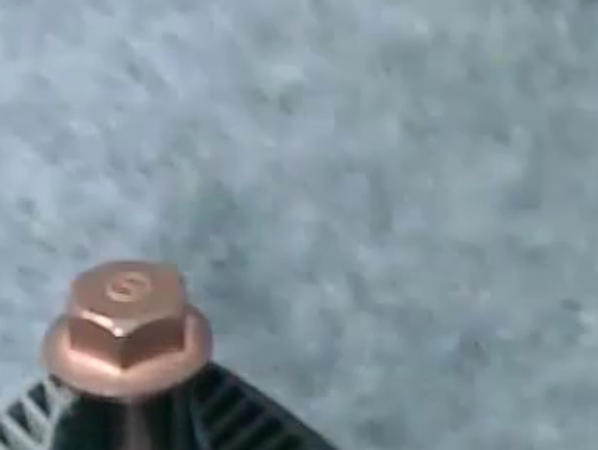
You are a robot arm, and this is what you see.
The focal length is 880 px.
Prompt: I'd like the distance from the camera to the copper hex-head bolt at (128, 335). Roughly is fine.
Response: about 11 centimeters

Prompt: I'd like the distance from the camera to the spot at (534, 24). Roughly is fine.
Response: about 16 centimeters

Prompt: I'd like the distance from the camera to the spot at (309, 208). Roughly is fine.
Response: about 16 centimeters

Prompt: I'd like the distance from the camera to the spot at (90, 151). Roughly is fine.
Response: about 15 centimeters

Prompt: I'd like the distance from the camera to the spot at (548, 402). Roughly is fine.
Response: about 16 centimeters

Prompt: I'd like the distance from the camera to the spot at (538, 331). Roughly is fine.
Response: about 16 centimeters

